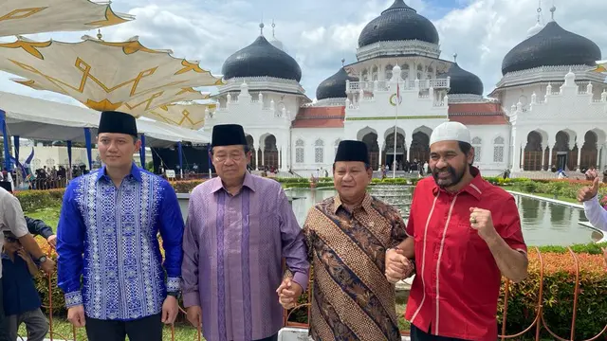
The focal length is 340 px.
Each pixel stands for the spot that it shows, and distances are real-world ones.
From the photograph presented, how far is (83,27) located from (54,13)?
1205mm

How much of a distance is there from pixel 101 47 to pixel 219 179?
9.75m

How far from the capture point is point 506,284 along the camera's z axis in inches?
98.7

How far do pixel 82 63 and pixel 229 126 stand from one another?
10.4 metres

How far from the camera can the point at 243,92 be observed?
1107 inches

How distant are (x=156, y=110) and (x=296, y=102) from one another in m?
12.6

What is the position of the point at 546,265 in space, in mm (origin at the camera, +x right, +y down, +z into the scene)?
(2167, 849, 2994)

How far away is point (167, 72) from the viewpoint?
11.5 metres

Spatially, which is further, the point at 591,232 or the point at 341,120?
the point at 341,120

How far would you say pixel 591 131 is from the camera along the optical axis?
2512 centimetres

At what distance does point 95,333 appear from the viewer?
194 cm

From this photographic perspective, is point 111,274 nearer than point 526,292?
Yes

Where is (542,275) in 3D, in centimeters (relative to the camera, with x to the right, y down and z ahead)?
(176, 77, 248)

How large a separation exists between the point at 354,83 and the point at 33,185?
22.9 meters

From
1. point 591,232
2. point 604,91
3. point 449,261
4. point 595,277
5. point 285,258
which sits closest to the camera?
point 449,261

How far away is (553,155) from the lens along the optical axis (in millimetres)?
25625

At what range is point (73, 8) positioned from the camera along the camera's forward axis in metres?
6.97

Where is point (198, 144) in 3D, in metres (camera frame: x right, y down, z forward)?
(-7.98, -1.99, 25.58)

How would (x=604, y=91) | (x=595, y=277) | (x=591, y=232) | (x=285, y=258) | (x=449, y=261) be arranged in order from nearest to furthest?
(x=449, y=261)
(x=285, y=258)
(x=595, y=277)
(x=591, y=232)
(x=604, y=91)

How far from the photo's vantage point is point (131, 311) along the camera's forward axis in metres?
1.90

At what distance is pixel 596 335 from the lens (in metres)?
2.75

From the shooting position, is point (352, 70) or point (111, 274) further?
point (352, 70)

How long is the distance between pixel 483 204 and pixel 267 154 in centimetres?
2783
